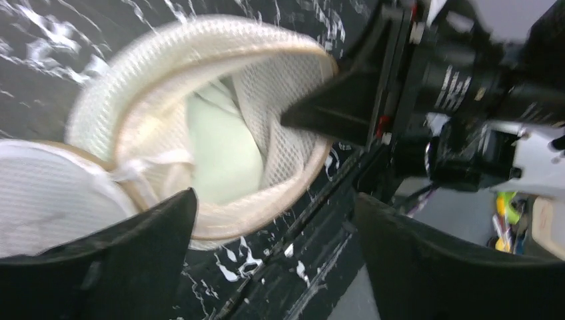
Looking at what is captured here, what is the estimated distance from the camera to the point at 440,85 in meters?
0.198

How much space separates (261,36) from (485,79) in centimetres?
15.4

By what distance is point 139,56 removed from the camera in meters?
0.200

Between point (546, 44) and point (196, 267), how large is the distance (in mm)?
309

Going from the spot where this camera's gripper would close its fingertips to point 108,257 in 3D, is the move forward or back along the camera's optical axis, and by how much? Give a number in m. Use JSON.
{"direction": "back", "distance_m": 0.075}

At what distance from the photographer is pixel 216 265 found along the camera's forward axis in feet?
0.950

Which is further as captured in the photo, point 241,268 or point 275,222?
point 275,222

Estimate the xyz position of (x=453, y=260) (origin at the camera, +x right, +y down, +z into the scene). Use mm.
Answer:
(41, 22, 66)

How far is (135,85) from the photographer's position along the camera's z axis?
204 mm

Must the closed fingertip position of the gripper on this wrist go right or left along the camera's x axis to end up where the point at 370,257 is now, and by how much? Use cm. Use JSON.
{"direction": "right", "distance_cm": 4.2}

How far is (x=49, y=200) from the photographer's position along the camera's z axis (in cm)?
20.4

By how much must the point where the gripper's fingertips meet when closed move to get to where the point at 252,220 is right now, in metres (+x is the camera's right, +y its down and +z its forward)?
(-0.017, 0.024, 0.067)

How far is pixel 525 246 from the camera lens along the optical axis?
2.530 feet

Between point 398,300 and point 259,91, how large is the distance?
190mm

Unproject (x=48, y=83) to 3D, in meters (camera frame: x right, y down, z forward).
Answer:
(-0.172, -0.059, 0.214)

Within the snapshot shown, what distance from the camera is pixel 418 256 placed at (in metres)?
0.081

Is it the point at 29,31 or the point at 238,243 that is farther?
the point at 238,243

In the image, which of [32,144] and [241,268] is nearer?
[32,144]

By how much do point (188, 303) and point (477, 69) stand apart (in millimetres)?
308

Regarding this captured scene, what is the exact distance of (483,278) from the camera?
0.181ft

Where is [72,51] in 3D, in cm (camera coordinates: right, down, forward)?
(-15.9, -8.7, 22.2)

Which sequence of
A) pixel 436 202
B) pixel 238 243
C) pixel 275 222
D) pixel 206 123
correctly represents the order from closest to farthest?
pixel 206 123 < pixel 238 243 < pixel 275 222 < pixel 436 202

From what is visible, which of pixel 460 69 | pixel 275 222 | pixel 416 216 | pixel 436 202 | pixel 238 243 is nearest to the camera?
pixel 460 69

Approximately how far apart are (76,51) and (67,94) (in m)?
0.035

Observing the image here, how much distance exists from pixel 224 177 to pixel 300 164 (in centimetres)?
6.5

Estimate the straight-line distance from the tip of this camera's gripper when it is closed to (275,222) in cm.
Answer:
18.6

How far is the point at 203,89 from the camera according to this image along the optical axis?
0.765 ft
